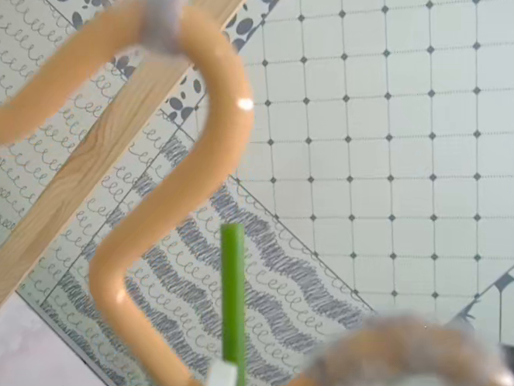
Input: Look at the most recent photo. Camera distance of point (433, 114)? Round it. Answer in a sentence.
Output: Seen from the camera, point (433, 114) lies at a depth of 23 inches.
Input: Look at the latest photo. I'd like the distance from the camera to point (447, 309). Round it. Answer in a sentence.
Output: Along the camera's viewing axis, point (447, 309) is 24 inches out.
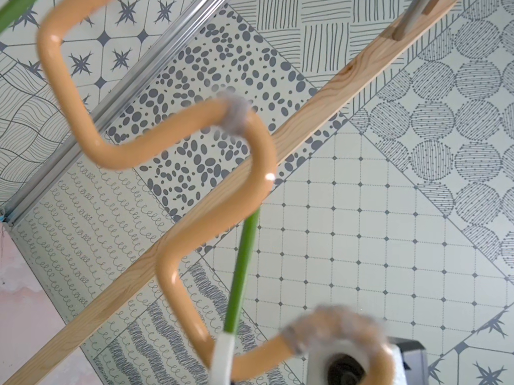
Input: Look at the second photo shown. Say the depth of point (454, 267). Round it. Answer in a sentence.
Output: The picture puts point (454, 267) at a depth of 23 inches.
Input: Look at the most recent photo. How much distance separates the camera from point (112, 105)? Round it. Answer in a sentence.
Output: Point (112, 105) is at a depth of 26 inches.
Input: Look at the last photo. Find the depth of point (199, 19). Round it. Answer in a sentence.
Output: The z-distance from the camera to point (199, 19) is 26 inches.
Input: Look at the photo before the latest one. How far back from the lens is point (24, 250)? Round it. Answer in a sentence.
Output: Relative to the camera, point (24, 250) sits at a depth of 12 inches.
